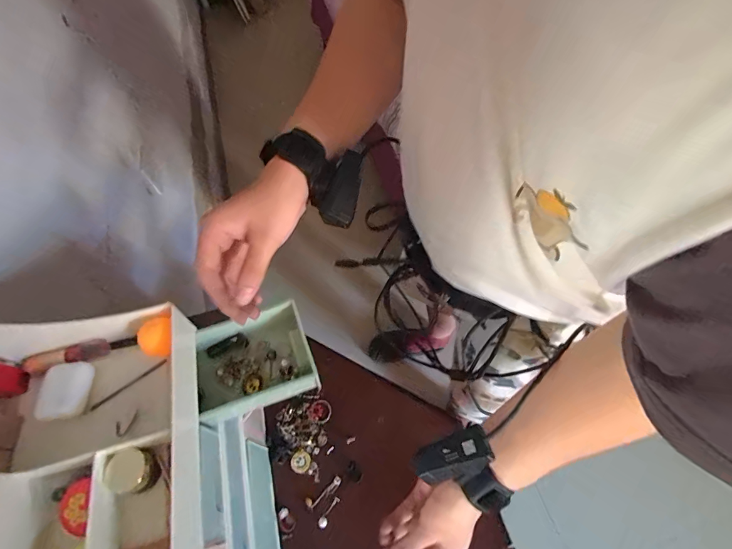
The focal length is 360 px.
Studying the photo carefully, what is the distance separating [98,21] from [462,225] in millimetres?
1040

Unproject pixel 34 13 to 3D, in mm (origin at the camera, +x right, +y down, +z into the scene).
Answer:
(-613, -483, 675)

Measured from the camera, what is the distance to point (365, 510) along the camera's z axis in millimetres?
521

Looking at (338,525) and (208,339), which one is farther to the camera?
(338,525)

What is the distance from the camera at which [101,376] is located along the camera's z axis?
36.4 centimetres

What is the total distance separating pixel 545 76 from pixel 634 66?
1.76 inches

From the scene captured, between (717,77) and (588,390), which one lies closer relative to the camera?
(717,77)

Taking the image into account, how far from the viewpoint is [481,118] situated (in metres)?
0.245

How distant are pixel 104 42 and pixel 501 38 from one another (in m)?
1.075

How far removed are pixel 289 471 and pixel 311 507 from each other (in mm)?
59

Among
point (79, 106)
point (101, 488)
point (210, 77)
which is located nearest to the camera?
point (101, 488)

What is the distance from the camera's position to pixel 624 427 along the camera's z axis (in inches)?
11.27

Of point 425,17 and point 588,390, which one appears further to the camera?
point 588,390

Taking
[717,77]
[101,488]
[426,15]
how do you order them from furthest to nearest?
[101,488]
[426,15]
[717,77]

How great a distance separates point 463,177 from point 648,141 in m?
0.155

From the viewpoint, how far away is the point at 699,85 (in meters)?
0.129

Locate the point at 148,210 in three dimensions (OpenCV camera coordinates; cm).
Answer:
(-53.6, -15.7, 89.9)

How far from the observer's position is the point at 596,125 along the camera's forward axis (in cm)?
17.1

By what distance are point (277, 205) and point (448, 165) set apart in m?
0.149

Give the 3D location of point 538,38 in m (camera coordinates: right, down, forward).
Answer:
(0.085, -0.116, 0.179)

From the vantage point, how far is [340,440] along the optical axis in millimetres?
575

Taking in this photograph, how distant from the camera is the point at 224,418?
0.407 metres

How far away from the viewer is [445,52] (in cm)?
23.3
